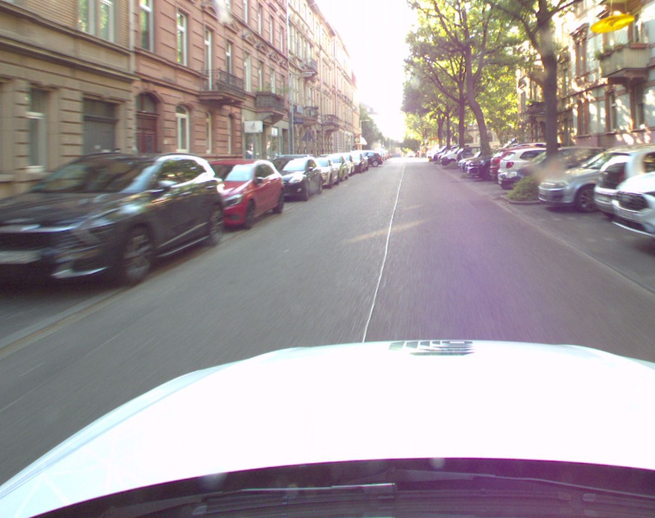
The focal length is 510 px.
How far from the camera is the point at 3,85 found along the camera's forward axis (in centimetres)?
1237

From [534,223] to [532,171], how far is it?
610 cm

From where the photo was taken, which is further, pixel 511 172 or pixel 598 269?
pixel 511 172

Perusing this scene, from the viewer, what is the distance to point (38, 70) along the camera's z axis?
1304 centimetres

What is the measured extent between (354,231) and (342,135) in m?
58.8

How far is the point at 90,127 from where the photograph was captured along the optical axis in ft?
51.7

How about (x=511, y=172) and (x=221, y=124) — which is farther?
(x=221, y=124)

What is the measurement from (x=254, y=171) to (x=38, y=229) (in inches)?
248

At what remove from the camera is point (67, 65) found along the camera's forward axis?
13935 mm

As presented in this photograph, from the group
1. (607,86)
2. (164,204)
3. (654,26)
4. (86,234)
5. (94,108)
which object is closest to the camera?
(86,234)

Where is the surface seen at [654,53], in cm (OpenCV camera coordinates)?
(1430, -862, 1925)

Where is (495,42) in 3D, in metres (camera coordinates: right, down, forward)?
(8.46, -10.71, 23.69)

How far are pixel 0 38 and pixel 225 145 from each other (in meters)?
14.4

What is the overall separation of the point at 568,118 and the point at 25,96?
3022 cm

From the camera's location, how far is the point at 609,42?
24.2 metres

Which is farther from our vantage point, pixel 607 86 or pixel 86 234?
pixel 607 86

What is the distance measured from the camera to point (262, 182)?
40.3ft

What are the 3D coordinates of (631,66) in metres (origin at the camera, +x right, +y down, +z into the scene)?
(13.47, -8.19, 19.76)

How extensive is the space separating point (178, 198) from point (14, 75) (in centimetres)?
712

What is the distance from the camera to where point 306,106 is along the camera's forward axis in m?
44.0

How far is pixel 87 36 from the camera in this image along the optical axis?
1462 cm

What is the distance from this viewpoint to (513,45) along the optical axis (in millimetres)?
21907

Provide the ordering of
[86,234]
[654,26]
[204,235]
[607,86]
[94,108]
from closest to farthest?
1. [86,234]
2. [204,235]
3. [94,108]
4. [654,26]
5. [607,86]
